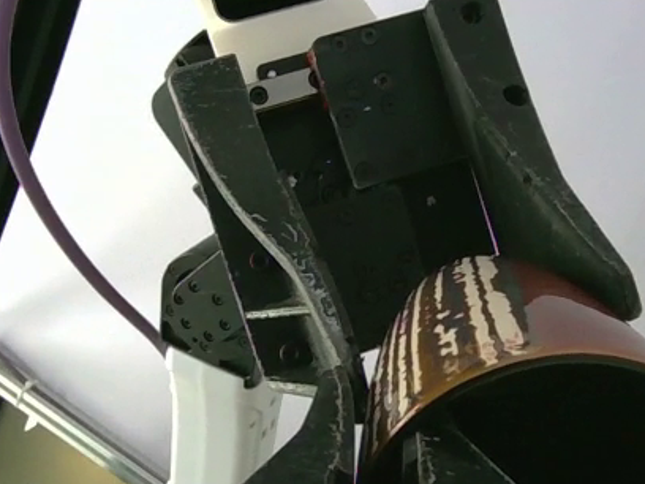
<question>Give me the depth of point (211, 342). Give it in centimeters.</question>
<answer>The depth is 34.7 centimeters.</answer>
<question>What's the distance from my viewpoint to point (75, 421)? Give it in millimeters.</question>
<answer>The camera is 906 millimeters from point (75, 421).</answer>
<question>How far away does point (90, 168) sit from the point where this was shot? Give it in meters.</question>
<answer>Its depth is about 0.800 meters.</answer>
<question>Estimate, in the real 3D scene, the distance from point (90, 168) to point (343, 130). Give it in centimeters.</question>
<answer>~63.6 centimeters</answer>
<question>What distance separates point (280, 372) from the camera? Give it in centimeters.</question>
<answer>Point (280, 372) sits about 20.5 centimeters away.</answer>
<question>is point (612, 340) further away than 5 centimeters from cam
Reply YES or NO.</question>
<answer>YES</answer>
